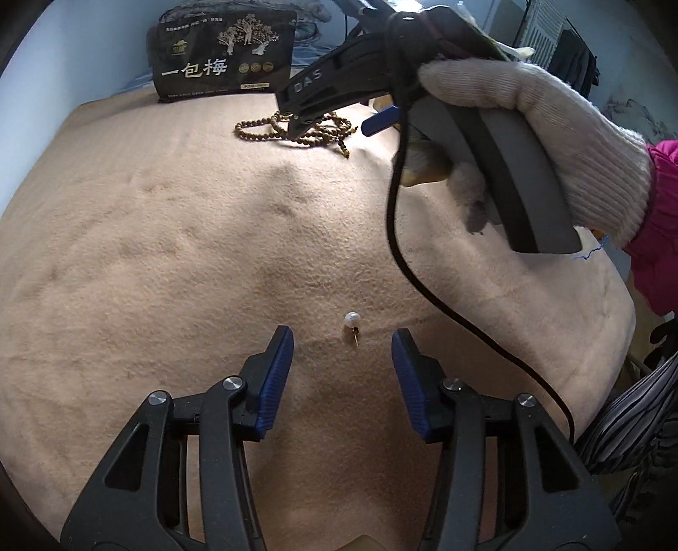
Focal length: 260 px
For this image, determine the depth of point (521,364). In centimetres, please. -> 14.2
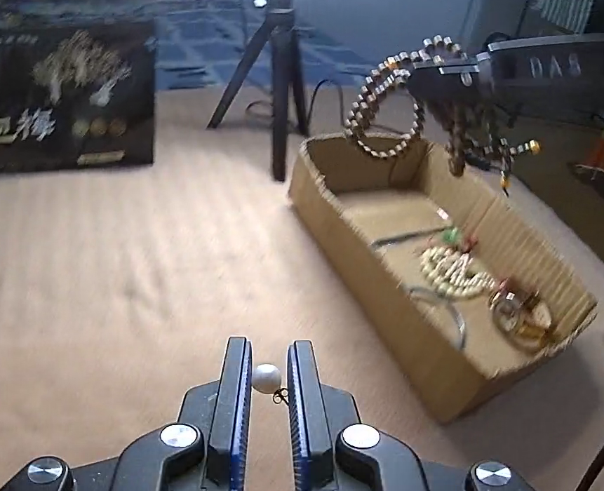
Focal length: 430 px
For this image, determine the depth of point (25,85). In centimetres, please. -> 33.4
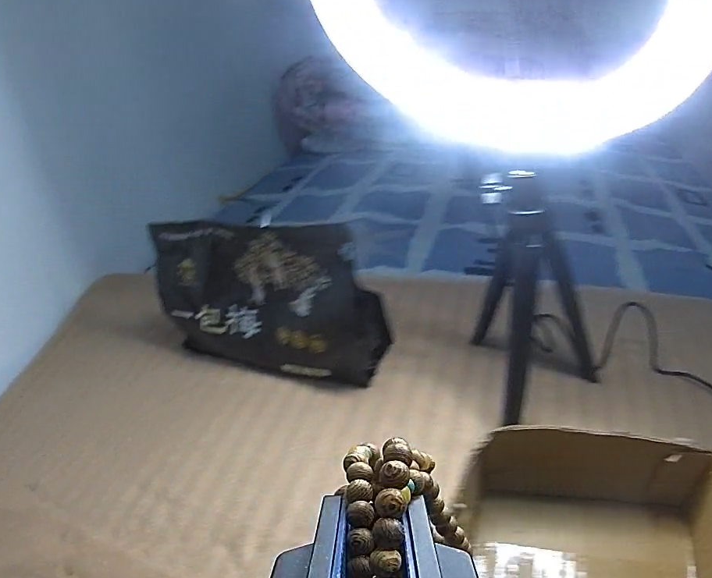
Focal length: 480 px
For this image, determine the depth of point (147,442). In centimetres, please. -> 39.5
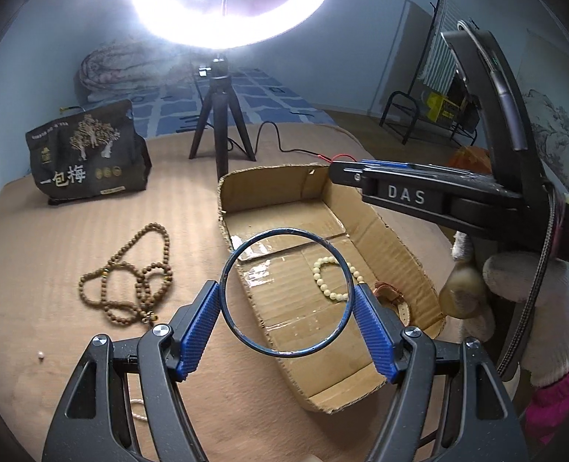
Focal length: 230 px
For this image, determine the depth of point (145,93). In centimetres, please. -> 67.6
